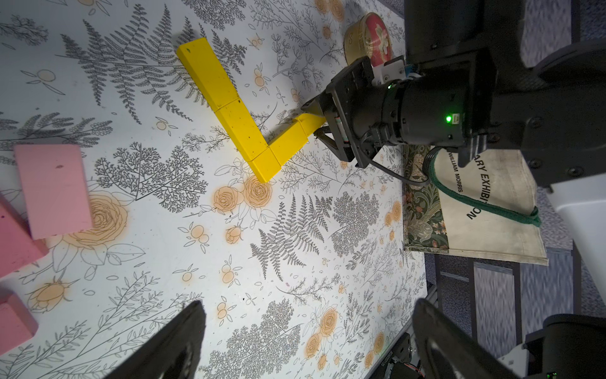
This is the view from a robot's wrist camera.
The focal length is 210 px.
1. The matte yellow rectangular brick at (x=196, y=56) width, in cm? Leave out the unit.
3.2
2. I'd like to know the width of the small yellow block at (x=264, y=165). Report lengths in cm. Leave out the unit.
3.3
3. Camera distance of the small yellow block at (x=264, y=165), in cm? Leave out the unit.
25.6
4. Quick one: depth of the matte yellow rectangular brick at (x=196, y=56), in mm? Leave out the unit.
208
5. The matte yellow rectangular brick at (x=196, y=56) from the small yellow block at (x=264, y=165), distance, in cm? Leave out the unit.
12.0
